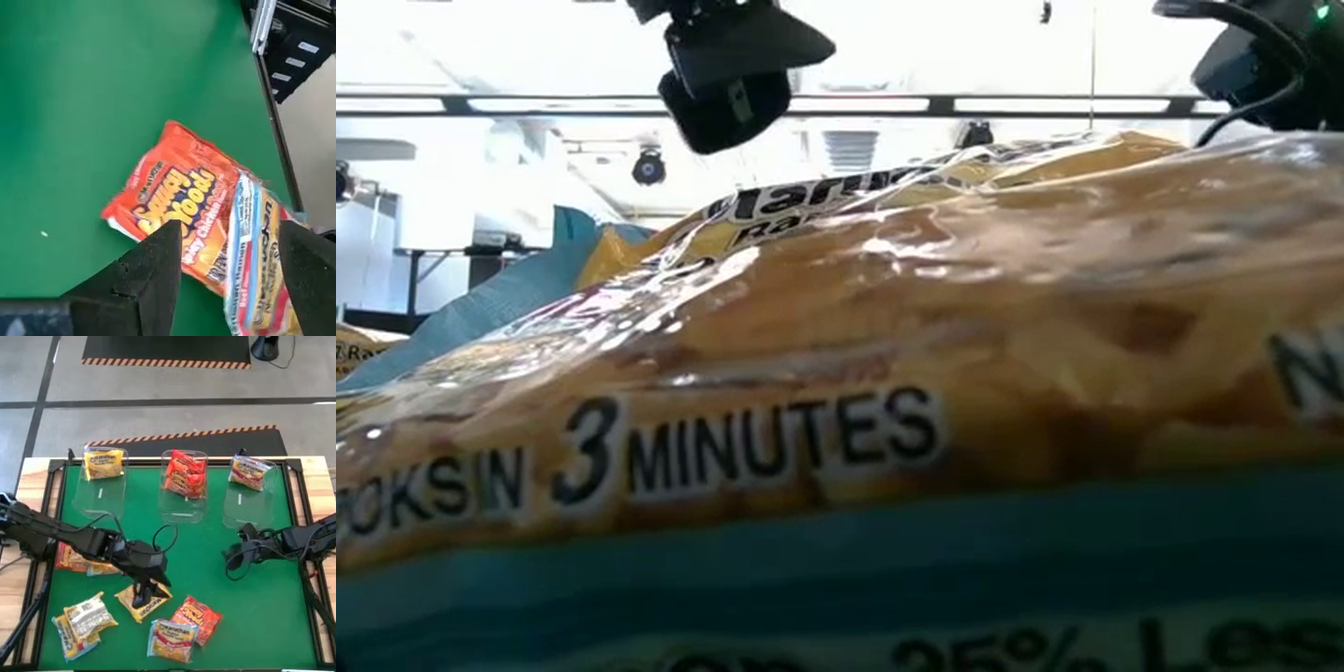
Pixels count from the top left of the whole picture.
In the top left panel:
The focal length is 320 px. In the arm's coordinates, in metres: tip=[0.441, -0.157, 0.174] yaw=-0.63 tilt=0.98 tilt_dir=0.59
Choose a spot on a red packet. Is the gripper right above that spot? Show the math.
Red packet: at (168, 201)
Going straight down, the gripper lands at: (116, 307)
Error right in the picture ≈ 0.022 m
Error up in the picture ≈ 0.078 m
Picture right, in the arm's axes = (cos(yaw), sin(yaw)) = (cos(-0.63), sin(-0.63)) = (0.808, -0.589)
Picture up, in the arm's axes = (-sin(yaw), cos(yaw)) = (0.589, 0.808)
Move = error right * picture right + error up * picture up = 0.022 * (0.808, -0.589) + 0.078 * (0.589, 0.808) = (0.064, 0.050) m
New position = tip + move = (0.441, -0.157) + (0.064, 0.050) = (0.505, -0.107) m
Distance to move = sqrt(0.064^2 + 0.050^2) = 0.081 m
Lined up (within 0.02 m)? 0.081 >= 0.02, so no
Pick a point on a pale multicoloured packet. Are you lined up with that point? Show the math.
Pale multicoloured packet: at (255, 268)
Going straight down, the gripper lands at: (116, 307)
Error right in the picture ≈ 0.077 m
Error up in the picture ≈ 0.020 m
Picture right, in the arm's axes = (cos(yaw), sin(yaw)) = (cos(-0.63), sin(-0.63)) = (0.808, -0.589)
Picture up, in the arm's axes = (-sin(yaw), cos(yaw)) = (0.589, 0.808)
Move = error right * picture right + error up * picture up = 0.077 * (0.808, -0.589) + 0.020 * (0.589, 0.808) = (0.074, -0.029) m
New position = tip + move = (0.441, -0.157) + (0.074, -0.029) = (0.515, -0.186) m
Distance to move = sqrt(0.074^2 + (-0.029)^2) = 0.079 m
Lined up (within 0.02 m)? 0.079 >= 0.02, so no
